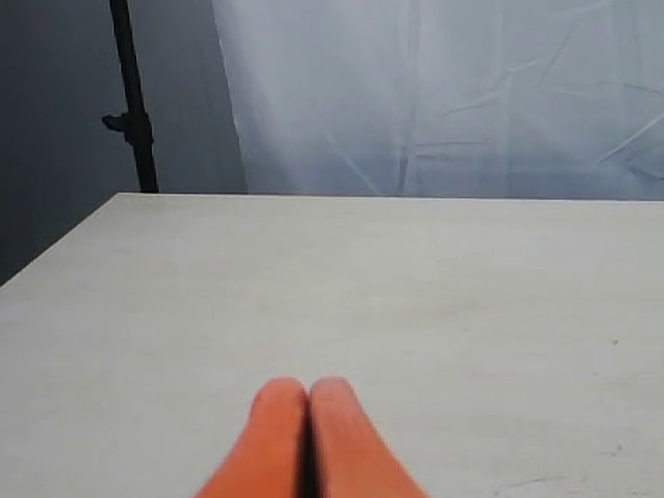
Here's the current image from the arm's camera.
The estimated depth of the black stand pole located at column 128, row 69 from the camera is 0.770 m.
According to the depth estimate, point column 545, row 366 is 0.449 m from the camera.
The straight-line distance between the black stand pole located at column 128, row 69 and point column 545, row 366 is 0.557 m.
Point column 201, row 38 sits 0.756 m from the camera.
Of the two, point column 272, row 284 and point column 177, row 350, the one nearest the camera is point column 177, row 350.
